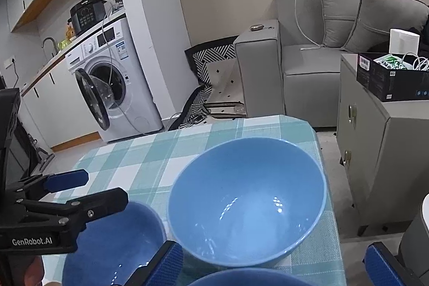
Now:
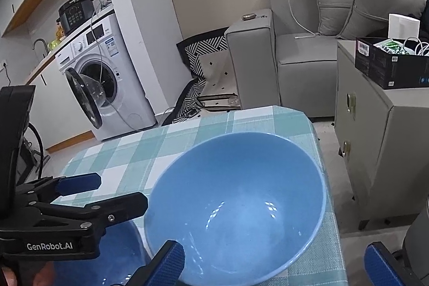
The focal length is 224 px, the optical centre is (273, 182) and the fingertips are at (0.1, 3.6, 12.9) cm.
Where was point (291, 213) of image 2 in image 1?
[295, 208]
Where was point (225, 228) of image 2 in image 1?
[236, 220]
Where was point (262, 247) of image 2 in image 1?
[269, 238]
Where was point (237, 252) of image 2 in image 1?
[246, 242]
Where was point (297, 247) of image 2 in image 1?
[300, 234]
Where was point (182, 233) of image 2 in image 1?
[198, 223]
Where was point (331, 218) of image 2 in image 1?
[331, 215]
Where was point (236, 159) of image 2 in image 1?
[248, 160]
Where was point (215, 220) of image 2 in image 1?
[228, 213]
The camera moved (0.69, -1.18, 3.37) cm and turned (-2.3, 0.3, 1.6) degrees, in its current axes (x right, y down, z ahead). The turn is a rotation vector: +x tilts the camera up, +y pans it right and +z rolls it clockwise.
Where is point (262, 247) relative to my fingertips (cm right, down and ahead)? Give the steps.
In image 1: (269, 238)
Lens distortion: small
Corrected for the turn = (269, 238) rotated by (2.3, -0.3, -1.6) degrees = (269, 229)
Shift in y = 229 - 247 = -18 px
Pixels from centre = 229 - 182 = 47 px
Depth = (focal length * move down - pixels from centre * move ahead) / shift = (224 * (-1.18) - 47 * 3.37) / (-18) = (-264.32 - 158.39) / (-18) = -422.71 / (-18) = 23.5 cm
Right of the camera ~ -1.2 cm
Down from the camera ~ 7.1 cm
From the fingertips = (right, down, depth) - fingertips = (-1.2, 7.1, 23.5) - (0.1, 3.6, 12.9) = (-1.3, 3.5, 10.6) cm
Between the fingers? no
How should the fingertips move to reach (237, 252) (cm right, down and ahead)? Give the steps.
In image 1: (246, 242)
Lens distortion: small
Corrected for the turn = (246, 242) rotated by (2.3, -0.3, -1.6) degrees = (247, 233)
Shift in y = 233 - 252 = -19 px
Pixels from centre = 233 - 182 = 51 px
Depth = (focal length * move down - pixels from centre * move ahead) / shift = (224 * (-1.18) - 51 * 3.37) / (-19) = (-264.32 - 171.87) / (-19) = -436.19 / (-19) = 23.0 cm
Right of the camera ~ -3.9 cm
Down from the camera ~ 7.6 cm
From the fingertips = (right, down, depth) - fingertips = (-3.9, 7.6, 23.0) - (0.1, 3.6, 12.9) = (-4.0, 4.0, 10.1) cm
Between the fingers? no
